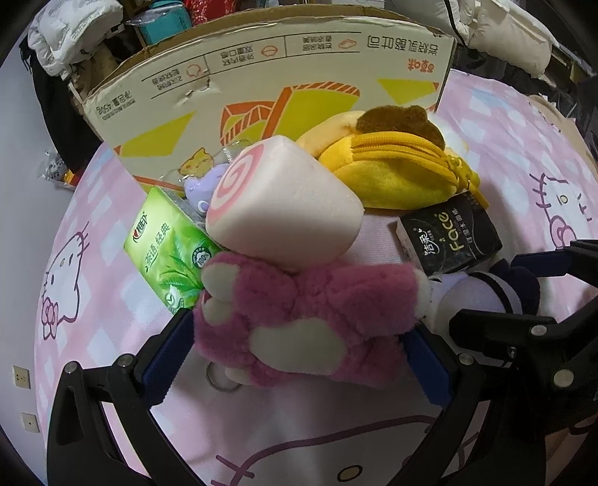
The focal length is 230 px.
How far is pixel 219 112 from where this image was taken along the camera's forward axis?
4.54 inches

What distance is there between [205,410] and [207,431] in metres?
0.015

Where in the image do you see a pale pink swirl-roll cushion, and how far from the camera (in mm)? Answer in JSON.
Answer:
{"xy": [284, 209], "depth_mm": 81}

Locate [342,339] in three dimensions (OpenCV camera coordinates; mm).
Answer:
(19, 38, 85)

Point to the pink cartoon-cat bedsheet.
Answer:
[523, 150]

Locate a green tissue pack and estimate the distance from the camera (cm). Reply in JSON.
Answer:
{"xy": [168, 247], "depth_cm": 11.3}

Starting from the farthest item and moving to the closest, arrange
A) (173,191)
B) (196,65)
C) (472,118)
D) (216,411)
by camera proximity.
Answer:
1. (472,118)
2. (173,191)
3. (216,411)
4. (196,65)

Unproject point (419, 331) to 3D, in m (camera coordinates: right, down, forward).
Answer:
(0.053, 0.037, 0.083)

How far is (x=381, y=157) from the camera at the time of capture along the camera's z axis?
95mm

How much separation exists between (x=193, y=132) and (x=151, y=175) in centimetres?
5.0

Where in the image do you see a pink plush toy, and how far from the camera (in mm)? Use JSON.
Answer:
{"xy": [299, 318], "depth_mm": 87}

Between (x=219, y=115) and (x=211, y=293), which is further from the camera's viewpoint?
(x=219, y=115)

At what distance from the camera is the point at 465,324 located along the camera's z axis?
7.8 centimetres

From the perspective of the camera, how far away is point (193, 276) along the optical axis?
0.111 metres

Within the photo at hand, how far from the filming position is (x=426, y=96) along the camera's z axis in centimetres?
12.5

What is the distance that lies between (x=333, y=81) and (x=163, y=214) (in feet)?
0.413

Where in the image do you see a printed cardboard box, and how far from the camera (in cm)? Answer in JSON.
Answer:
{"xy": [262, 86], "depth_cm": 10.7}

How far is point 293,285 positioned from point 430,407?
0.113m

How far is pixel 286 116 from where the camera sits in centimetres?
13.0

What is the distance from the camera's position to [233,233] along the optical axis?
0.086m

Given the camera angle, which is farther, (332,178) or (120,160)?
(120,160)

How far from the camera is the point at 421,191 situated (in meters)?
0.108
